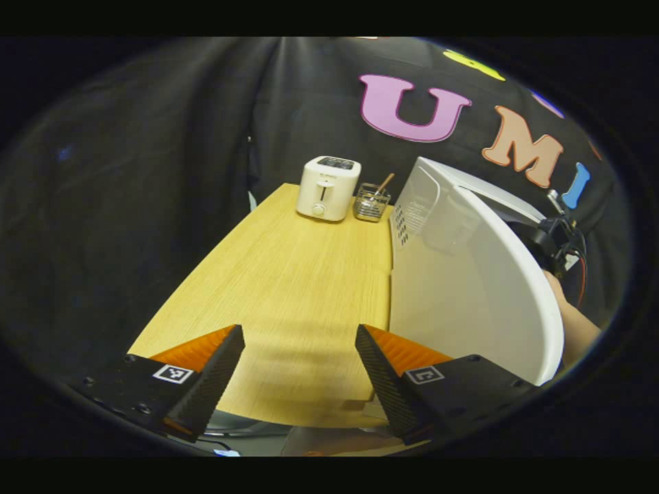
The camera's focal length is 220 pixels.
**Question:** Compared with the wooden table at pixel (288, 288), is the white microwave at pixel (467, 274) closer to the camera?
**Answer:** Yes

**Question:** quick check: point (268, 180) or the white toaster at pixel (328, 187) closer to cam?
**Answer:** The white toaster at pixel (328, 187)

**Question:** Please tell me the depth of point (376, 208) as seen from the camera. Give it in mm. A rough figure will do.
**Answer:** 571 mm

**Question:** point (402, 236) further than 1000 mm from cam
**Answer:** No

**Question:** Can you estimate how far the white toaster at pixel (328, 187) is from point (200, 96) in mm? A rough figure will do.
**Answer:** 393 mm

